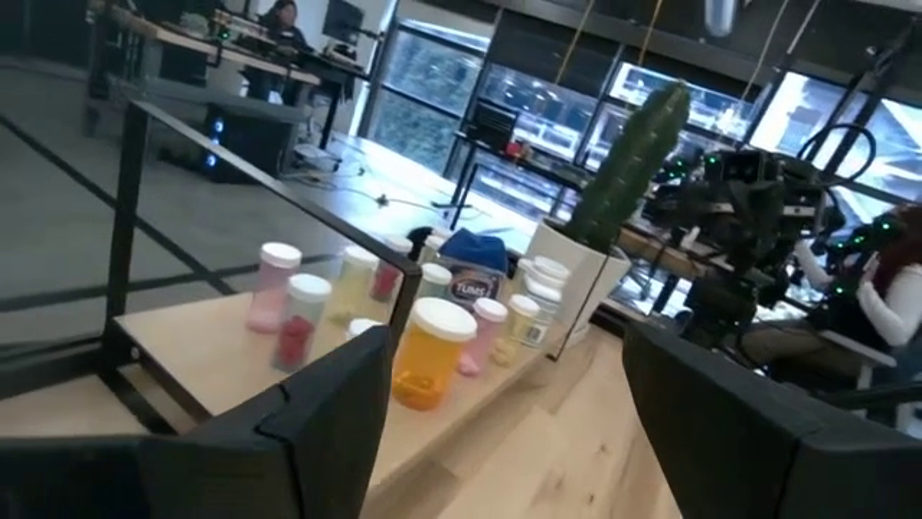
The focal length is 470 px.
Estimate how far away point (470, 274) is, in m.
0.429
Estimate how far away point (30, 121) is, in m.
2.895
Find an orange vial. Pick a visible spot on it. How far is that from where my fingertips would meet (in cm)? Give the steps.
Where the fingertips would meet: at (508, 345), depth: about 11.0 cm
Orange vial: at (442, 325), depth: about 30.0 cm
Forward = object depth - fingertip depth = 30.0 - 11.0 = 19.0 cm
Right of the fingertips: about -2.4 cm
Down from the fingertips: about 2.0 cm
Straight-line distance = sqrt(forward^2 + right^2 + down^2) = sqrt(19.0^2 + (-2.4)^2 + 2.0^2) = 19.3 cm
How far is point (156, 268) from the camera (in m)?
1.984
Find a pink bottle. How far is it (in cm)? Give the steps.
Position in the image: (280, 257)
Edges: (264, 332), (283, 245)
Span in the image = sqrt((283 - 264)^2 + (332 - 245)^2) = 89 px
Real span: about 6.5 cm
Depth = focal length * real span / span in the image = 470 * 6.5 / 89 = 34.3 cm
